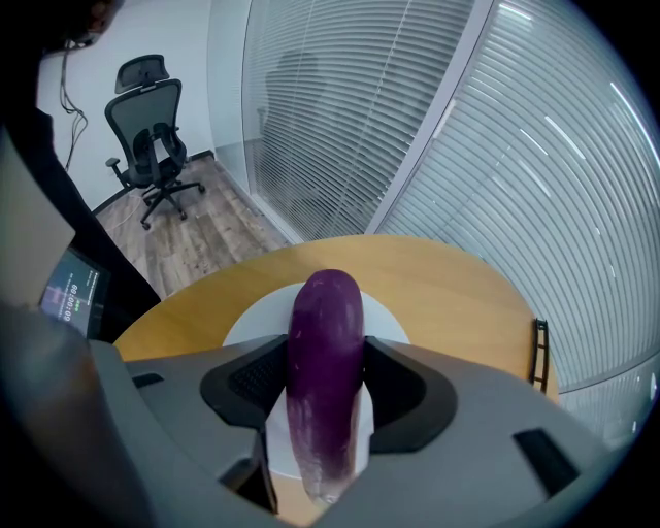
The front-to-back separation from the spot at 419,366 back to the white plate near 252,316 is 5.7 centimetres.
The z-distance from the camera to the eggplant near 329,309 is 8.3 centimetres.
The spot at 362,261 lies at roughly 17.8 centimetres from the camera.
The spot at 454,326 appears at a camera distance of 15.4 centimetres.
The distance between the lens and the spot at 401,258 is 19.5 centimetres.
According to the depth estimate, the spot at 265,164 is 85.9 centimetres from the camera.
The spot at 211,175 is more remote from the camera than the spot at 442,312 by 116.8 centimetres.
